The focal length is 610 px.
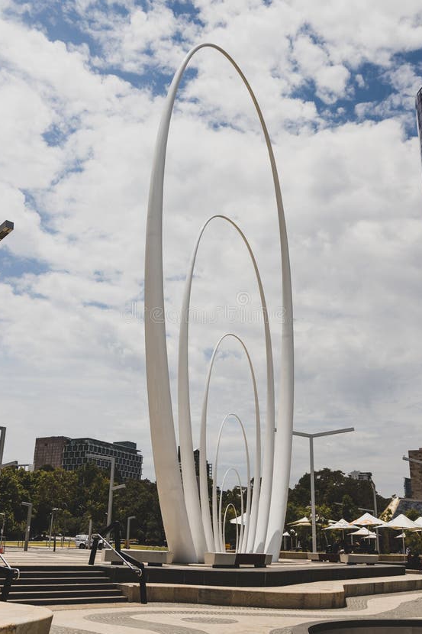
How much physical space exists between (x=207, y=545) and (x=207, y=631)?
60.0 ft

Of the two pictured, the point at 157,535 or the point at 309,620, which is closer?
the point at 309,620

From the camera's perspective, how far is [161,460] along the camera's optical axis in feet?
62.1

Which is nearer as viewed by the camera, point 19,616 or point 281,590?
point 19,616

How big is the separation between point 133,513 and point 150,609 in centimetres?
6830

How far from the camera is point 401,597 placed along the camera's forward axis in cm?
1730

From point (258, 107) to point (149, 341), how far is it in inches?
580

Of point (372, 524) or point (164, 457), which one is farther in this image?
point (372, 524)

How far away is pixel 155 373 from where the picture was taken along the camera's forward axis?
61.6 feet

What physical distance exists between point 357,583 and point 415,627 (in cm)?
701

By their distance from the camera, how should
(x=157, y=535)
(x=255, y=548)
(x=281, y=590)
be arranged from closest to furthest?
(x=281, y=590)
(x=255, y=548)
(x=157, y=535)

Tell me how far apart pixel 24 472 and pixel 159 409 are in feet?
220

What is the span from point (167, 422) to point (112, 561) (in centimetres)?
420

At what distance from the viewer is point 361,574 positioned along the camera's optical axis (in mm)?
20596

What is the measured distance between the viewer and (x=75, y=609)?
12.0 metres

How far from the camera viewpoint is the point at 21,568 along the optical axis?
13.7 meters

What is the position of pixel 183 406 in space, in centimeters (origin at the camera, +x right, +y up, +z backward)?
(-113, -368, -2490)

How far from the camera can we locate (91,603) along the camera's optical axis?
13009 millimetres

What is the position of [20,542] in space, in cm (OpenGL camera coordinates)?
(-1956, -2321, -6259)

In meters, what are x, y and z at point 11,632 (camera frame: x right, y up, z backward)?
(-2.12, -3.37, -6.50)

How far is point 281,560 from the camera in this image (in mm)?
31197

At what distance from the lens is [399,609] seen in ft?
45.8

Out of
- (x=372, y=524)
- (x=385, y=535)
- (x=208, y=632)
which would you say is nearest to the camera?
(x=208, y=632)
